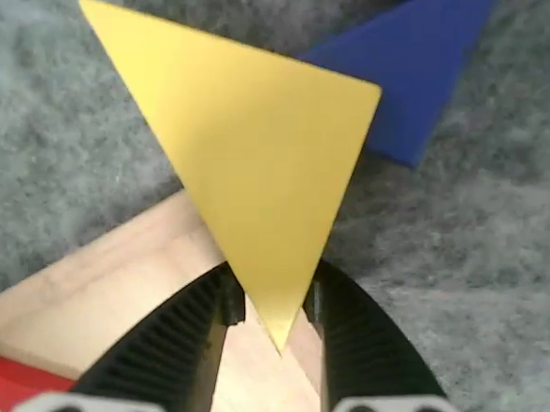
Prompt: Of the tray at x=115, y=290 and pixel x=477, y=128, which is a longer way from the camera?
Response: The tray at x=115, y=290

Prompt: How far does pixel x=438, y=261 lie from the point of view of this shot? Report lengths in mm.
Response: Roughly 112 mm

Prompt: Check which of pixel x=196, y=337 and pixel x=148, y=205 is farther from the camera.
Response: Pixel x=148, y=205

